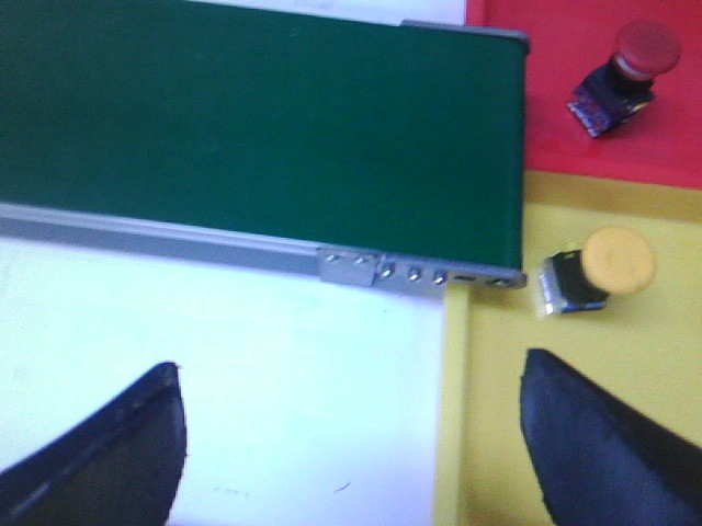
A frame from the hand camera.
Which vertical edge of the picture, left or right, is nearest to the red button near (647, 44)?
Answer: right
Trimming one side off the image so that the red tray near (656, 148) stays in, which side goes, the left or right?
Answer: left
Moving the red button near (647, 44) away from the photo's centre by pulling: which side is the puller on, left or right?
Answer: right
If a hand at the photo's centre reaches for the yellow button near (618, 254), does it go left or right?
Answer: right
